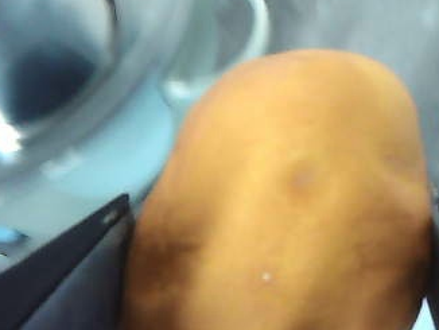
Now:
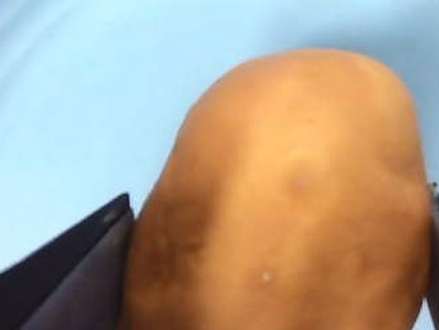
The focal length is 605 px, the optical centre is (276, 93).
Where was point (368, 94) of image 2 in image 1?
moved
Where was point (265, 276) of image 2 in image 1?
moved
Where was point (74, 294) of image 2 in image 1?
on the gripper
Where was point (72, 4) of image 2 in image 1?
hidden
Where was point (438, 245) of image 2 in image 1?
on the gripper
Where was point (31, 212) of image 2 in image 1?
hidden
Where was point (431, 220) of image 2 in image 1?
on the gripper
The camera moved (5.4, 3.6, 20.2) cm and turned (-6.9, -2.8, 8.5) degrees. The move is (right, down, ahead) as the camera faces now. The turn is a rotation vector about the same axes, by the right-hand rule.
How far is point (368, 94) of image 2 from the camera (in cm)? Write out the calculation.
Same point in image 1: it moved, so can't triangulate
Depth by eye ~ 11.3 cm
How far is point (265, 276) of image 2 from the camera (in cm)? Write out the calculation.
Same point in image 1: it moved, so can't triangulate
Depth by eye ~ 9.4 cm
